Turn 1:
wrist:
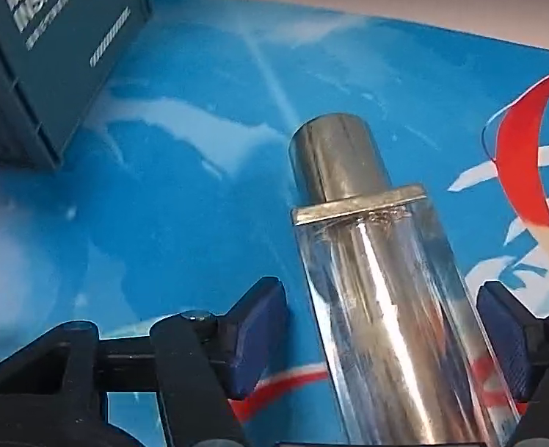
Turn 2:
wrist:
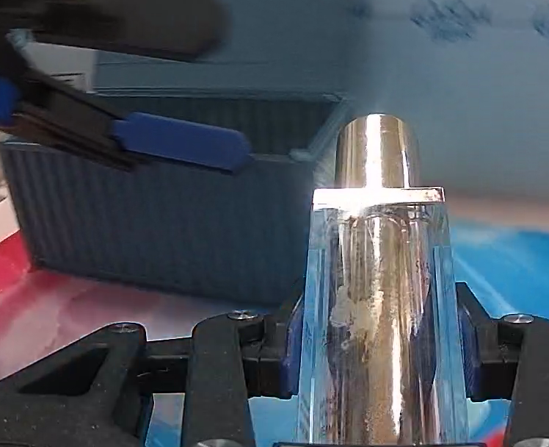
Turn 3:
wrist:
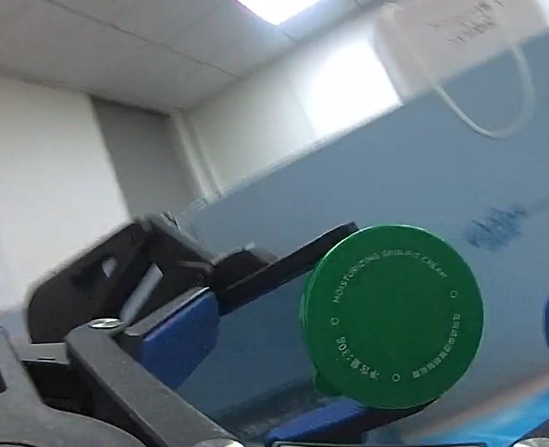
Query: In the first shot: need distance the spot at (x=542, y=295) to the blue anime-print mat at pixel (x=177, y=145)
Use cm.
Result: ~14.4 centimetres
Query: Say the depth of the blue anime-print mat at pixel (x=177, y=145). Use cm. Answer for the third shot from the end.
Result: ~21.3 centimetres
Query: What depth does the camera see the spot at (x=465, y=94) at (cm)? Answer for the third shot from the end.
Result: ~21.1 centimetres
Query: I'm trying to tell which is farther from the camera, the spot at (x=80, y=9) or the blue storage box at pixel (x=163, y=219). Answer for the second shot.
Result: the blue storage box at pixel (x=163, y=219)
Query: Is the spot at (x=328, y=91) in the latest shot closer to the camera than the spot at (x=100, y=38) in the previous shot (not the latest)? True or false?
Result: false
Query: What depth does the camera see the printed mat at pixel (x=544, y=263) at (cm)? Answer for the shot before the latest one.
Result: ~30.9 centimetres
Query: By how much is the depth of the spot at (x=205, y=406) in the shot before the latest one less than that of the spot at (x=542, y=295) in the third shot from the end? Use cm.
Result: 8.4 centimetres
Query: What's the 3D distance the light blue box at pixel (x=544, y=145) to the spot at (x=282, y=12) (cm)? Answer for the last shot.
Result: ~357.5 centimetres
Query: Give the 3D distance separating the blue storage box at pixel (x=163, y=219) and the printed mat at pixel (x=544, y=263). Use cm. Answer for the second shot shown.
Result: ~22.8 centimetres
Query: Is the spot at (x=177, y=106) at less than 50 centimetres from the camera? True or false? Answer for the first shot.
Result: true
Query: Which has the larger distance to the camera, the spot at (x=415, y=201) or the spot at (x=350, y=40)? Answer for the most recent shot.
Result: the spot at (x=350, y=40)
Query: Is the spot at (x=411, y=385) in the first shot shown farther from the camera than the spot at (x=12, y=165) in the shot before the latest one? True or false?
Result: false
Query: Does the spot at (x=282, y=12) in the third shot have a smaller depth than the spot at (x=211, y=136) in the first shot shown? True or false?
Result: false
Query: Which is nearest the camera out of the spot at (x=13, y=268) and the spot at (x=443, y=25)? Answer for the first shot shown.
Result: the spot at (x=13, y=268)
